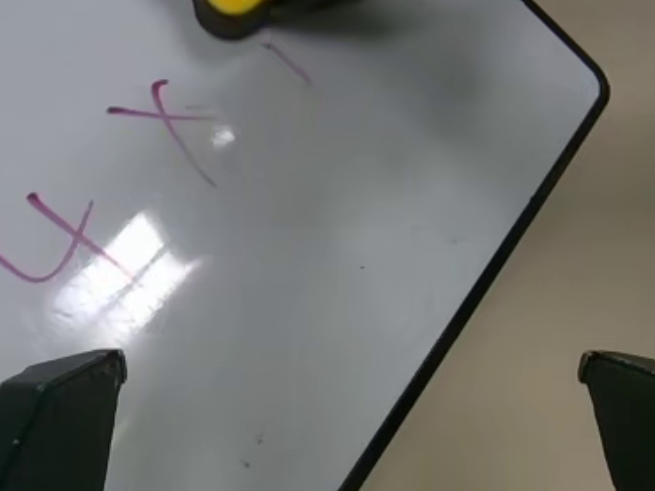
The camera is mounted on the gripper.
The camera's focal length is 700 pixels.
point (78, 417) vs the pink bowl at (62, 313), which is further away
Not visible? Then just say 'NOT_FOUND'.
NOT_FOUND
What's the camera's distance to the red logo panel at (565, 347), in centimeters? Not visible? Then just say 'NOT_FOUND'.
NOT_FOUND
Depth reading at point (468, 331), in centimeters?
21.3
